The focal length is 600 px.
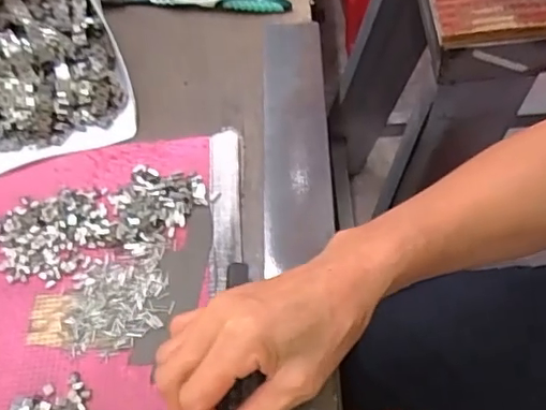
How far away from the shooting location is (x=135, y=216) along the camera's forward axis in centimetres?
42.5

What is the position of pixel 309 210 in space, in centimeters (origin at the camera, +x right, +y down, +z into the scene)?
(2.6, 0.4, 42.3)

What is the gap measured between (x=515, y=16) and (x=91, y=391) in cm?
48.2

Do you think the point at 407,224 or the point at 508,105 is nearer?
the point at 407,224

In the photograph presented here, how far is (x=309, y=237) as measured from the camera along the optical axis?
40.7 cm

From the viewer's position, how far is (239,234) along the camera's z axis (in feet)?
1.374

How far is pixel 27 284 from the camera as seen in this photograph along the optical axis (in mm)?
412

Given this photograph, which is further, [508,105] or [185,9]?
[508,105]

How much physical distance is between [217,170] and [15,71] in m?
0.181

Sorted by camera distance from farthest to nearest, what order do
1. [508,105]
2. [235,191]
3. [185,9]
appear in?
[508,105], [185,9], [235,191]

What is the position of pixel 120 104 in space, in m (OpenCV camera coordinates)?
(-0.123, -0.081, 0.495)

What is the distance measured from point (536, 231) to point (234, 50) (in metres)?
0.296

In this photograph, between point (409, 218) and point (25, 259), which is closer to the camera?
point (409, 218)

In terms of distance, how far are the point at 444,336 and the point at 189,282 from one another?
234 millimetres

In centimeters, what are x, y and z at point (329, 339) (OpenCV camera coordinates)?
(2.9, 6.9, 30.6)

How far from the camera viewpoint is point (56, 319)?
39.7 centimetres

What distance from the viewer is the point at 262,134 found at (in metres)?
0.474

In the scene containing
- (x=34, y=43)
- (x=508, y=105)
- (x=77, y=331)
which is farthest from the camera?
(x=508, y=105)

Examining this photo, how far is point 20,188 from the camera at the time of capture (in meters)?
0.461

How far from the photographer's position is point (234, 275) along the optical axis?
0.395 m

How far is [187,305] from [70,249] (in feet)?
0.312

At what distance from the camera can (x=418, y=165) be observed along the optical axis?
2.309 ft

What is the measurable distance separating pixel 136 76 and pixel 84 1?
7.4cm
